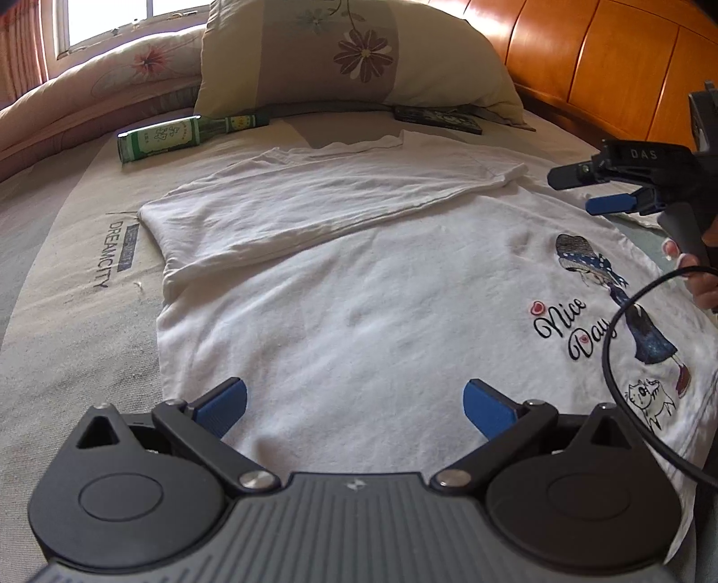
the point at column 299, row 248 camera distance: 242 millimeters
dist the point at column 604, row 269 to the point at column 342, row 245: 247 millimeters
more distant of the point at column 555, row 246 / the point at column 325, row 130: the point at column 325, row 130
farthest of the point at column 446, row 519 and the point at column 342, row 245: the point at column 342, row 245
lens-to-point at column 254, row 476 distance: 63 millimeters
